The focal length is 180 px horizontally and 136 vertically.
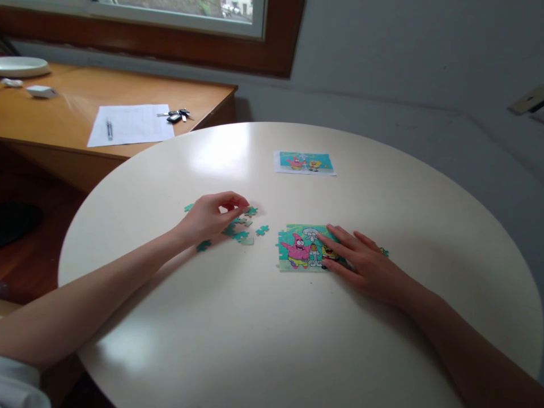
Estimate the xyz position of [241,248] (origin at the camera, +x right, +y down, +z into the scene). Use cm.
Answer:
(-4.7, 9.2, 27.8)

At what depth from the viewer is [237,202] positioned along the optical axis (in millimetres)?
277

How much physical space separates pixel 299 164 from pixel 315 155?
68 mm

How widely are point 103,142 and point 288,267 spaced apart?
0.607 metres

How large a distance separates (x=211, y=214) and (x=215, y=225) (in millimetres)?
20

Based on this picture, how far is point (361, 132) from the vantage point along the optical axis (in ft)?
3.626

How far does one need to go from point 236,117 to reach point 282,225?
38.80 inches

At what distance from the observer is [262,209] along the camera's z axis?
1.092ft

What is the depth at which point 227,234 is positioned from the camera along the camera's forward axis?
0.950 ft

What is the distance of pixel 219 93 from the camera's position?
2.503 ft

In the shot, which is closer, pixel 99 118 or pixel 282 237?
pixel 282 237

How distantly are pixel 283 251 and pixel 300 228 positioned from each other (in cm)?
6.2

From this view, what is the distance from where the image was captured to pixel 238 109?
96.3 centimetres

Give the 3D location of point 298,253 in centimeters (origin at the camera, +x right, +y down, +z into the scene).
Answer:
(4.1, 10.2, 28.2)

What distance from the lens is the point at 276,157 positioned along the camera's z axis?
1.475 feet

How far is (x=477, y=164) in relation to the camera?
0.935 meters

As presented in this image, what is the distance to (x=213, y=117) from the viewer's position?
0.664 m

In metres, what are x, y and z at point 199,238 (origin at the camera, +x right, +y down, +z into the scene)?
(-0.092, 0.059, 0.225)

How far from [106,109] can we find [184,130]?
27.4 cm
